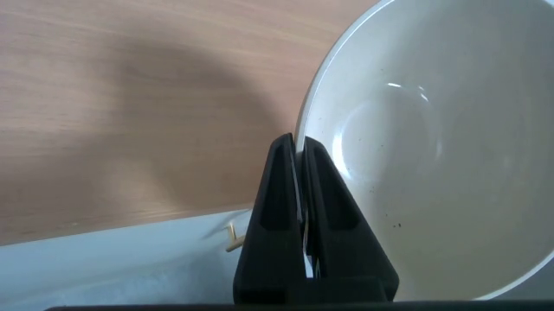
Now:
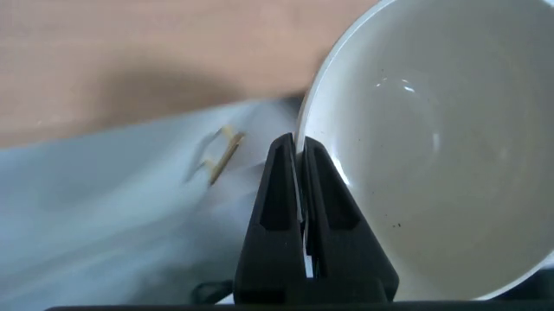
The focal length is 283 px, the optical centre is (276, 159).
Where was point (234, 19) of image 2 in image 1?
[287, 112]
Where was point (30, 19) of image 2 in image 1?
[88, 107]
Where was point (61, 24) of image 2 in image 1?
[115, 113]
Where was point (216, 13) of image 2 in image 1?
[271, 104]
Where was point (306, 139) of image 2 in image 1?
on the gripper
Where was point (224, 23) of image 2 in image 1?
[276, 117]
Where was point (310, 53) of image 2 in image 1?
hidden
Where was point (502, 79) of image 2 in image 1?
out of view
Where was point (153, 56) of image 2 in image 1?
[198, 155]
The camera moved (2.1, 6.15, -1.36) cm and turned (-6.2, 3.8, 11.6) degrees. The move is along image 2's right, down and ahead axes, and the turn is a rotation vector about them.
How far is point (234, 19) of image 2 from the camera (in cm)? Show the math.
Match in image 1: (287, 112)
Lens distortion: small
Without the rotation = (287, 112) rotated by (6.2, -3.8, -11.6) degrees = (255, 81)
Shift in y = 81 − 19 = 62 px
Pixels from centre = 81 − 159 = -78 px
Depth = (focal length × move down − pixels from centre × move ahead) ÷ shift = (283 × 6.15 − (-78) × (-1.36)) ÷ 62 = (1740.45 − 106.08) ÷ 62 = 1634.37 ÷ 62 = 26.4 cm
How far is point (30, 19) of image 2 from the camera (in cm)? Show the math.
Match in image 1: (88, 107)
Lens distortion: small
Without the rotation = (88, 107) rotated by (6.2, -3.8, -11.6) degrees = (45, 115)
Shift in y = 115 − 19 = 96 px
Pixels from centre = 115 − 159 = -44 px
Depth = (focal length × move down − pixels from centre × move ahead) ÷ shift = (283 × 6.15 − (-44) × (-1.36)) ÷ 96 = (1740.45 − 59.84) ÷ 96 = 1680.61 ÷ 96 = 17.5 cm
